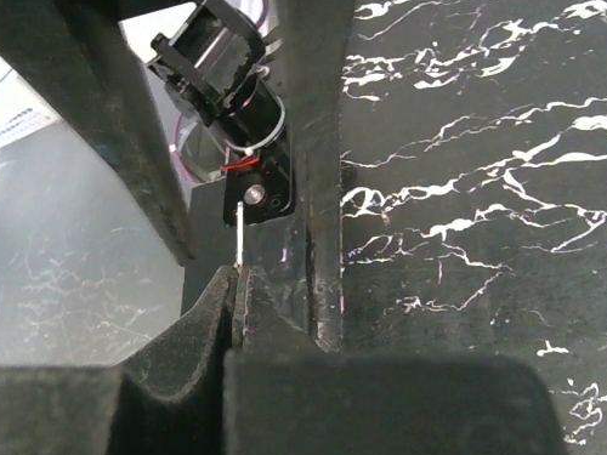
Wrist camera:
Please tell me the depth of pixel <493, 21> as seen from the camera. Tell me briefly.
About 44.9 cm from the camera.

Please tell me the depth of pixel <118, 268> as seen from the camera. Tell me briefly.
About 51.7 cm from the camera.

Please tell me the depth of pixel <478, 180> as seen from the camera. Tell me briefly.
About 38.8 cm from the camera.

Please tell me the depth of pixel <253, 402> as seen from the camera. Tell me briefly.
About 3.2 cm from the camera.

Please tell me the depth of pixel <194, 313> as seen from the camera. Tell me briefly.
About 10.3 cm from the camera.

Please tell me the depth of pixel <12, 114> as seen from the camera. Tell me briefly.
About 74.0 cm from the camera.

